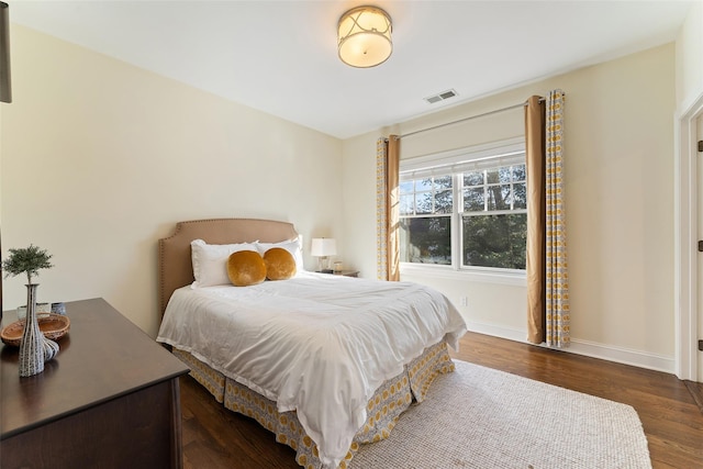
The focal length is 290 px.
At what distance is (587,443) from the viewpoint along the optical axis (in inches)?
63.8

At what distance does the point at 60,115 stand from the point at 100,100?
1.02 feet

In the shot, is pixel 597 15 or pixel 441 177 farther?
pixel 441 177

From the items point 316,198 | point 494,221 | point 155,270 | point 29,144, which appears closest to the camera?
point 29,144

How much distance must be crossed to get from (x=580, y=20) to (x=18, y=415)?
11.4 feet

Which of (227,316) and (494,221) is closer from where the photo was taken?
(227,316)

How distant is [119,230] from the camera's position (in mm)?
2490

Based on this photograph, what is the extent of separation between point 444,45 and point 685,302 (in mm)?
2760

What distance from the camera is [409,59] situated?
254 centimetres

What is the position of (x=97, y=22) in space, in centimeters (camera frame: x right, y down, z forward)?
(-183, -153, 208)

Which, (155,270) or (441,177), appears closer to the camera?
(155,270)

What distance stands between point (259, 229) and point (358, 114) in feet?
6.33

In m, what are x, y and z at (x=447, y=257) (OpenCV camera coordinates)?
(1.26, 0.30, 3.79)

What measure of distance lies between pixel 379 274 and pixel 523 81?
277 centimetres

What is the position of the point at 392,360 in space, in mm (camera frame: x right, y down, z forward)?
(239, 734, 1677)

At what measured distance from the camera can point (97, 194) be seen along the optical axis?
7.81ft

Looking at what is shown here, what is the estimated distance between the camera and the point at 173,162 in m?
2.83

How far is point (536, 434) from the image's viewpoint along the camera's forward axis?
1.69 meters

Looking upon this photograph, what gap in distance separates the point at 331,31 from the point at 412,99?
1419 mm

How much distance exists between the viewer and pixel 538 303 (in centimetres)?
288

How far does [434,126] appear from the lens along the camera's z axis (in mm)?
3691

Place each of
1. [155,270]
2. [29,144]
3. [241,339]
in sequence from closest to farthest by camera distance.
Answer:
1. [241,339]
2. [29,144]
3. [155,270]

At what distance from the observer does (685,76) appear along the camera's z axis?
215cm
